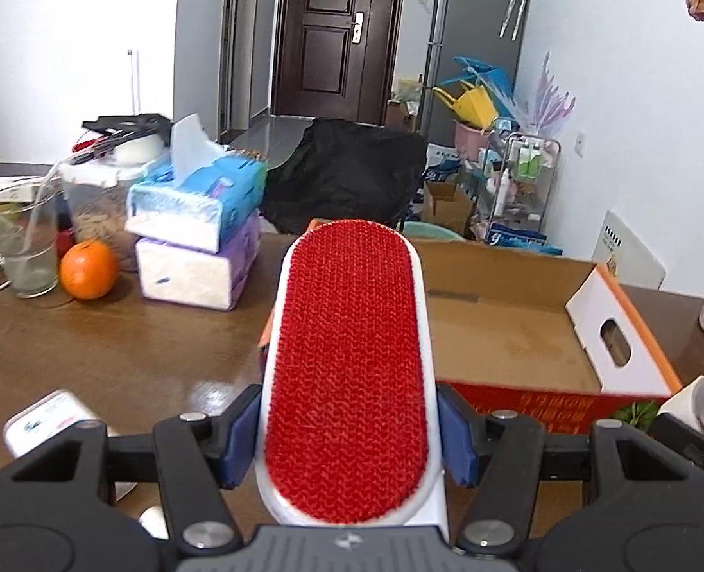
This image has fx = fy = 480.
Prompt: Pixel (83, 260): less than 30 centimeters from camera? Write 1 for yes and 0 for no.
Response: 0

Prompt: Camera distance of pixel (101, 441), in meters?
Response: roughly 0.083 meters

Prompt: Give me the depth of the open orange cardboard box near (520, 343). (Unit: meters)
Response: roughly 0.471 meters

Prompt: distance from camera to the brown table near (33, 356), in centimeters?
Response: roughly 36.7 centimeters

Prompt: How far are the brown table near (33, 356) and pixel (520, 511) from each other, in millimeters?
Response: roughly 439 millimeters

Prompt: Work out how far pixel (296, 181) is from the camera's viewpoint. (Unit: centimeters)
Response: roughly 169.1 centimeters

